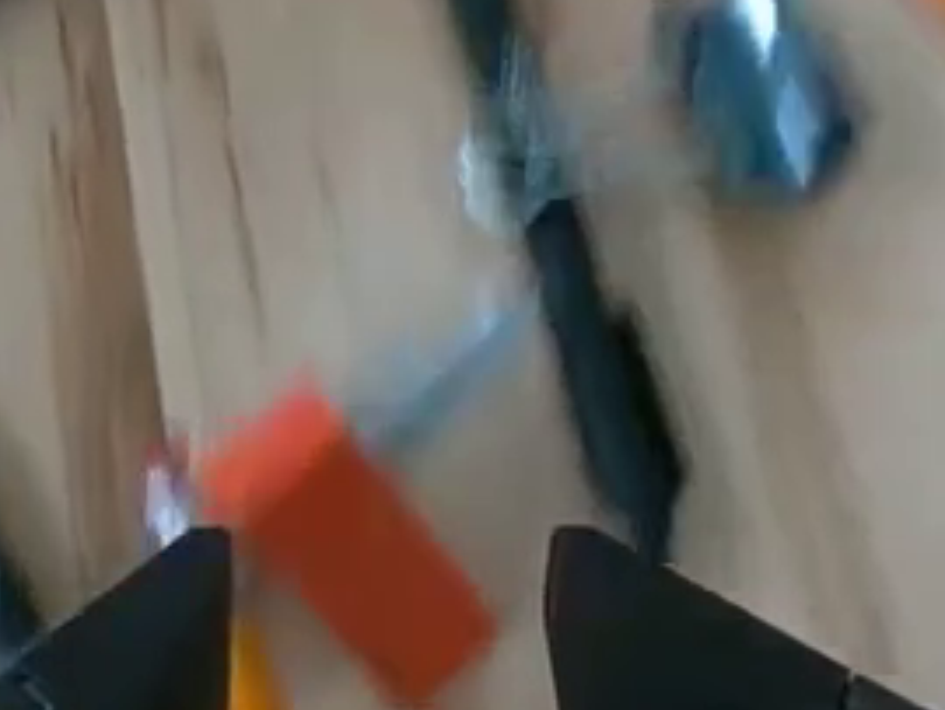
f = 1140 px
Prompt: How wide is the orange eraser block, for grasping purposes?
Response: Around 1.9 cm.

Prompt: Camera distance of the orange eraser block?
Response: Around 14.4 cm.

